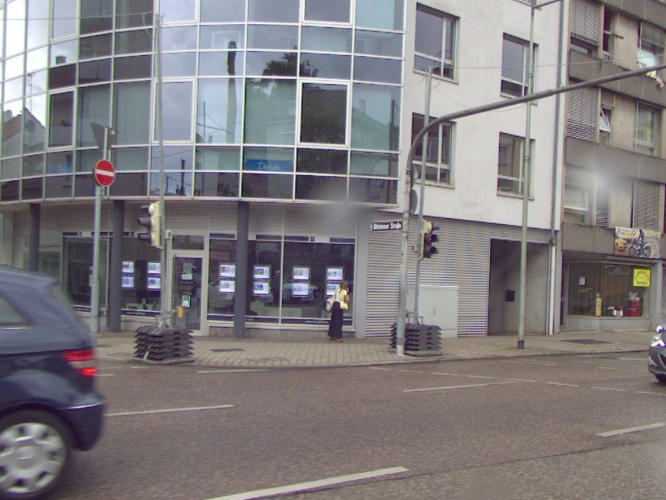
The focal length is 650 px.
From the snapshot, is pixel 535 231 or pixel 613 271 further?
pixel 613 271

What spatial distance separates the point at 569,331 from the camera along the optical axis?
71.2ft

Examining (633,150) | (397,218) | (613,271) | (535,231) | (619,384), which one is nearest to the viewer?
(619,384)

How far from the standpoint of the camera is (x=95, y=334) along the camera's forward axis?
4438 mm

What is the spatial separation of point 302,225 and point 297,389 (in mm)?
9326

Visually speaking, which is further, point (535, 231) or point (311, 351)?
point (535, 231)

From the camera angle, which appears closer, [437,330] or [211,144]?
[211,144]

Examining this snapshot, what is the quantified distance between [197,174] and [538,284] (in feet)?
41.2

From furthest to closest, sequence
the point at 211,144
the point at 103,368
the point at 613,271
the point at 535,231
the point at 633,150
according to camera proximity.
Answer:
the point at 613,271, the point at 633,150, the point at 535,231, the point at 211,144, the point at 103,368

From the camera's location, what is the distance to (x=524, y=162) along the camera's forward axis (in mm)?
17686

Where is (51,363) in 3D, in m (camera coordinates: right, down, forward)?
(-1.89, 0.73, 4.26)

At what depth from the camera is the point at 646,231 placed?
25765 mm

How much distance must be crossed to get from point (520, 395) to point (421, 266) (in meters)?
10.5

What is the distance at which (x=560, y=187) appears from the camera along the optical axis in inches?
903

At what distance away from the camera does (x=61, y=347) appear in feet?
14.1

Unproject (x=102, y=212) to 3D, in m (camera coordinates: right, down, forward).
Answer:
(-6.73, -1.05, 18.79)

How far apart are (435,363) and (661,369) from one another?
394 cm

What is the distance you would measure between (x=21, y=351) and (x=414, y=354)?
36.2 feet

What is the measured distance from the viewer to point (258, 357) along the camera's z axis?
1281 cm

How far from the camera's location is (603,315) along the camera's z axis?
980 inches

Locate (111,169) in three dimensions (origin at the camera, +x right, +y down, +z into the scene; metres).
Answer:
(-5.13, -1.80, 15.00)

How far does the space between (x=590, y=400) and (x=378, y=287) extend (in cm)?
980

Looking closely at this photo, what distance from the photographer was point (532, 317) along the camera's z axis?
2292 centimetres
